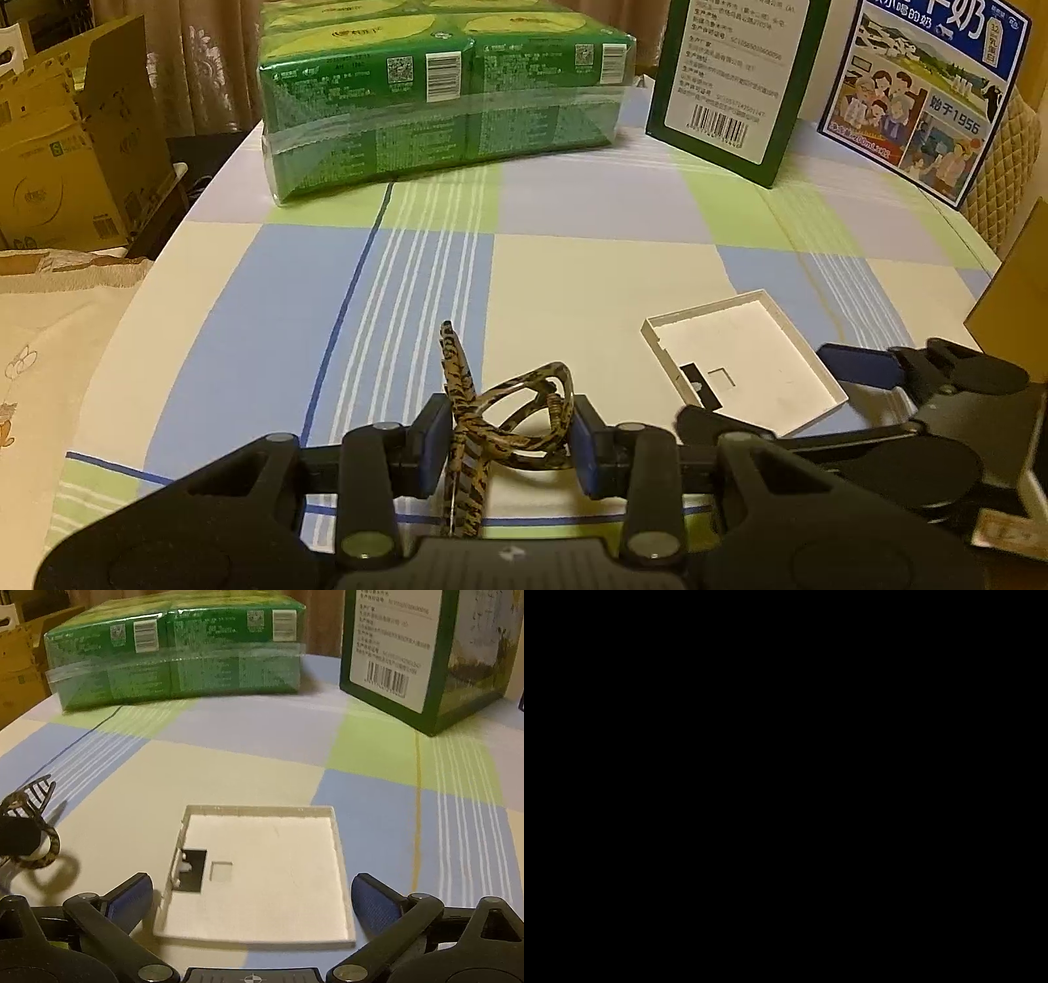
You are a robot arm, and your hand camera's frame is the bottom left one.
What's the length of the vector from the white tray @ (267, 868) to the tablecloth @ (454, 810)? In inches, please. 5 inches.
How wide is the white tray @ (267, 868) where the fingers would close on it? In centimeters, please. 9 centimeters.
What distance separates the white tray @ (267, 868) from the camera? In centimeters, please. 17 centimeters.
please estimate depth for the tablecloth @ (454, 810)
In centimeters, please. 20 centimeters.
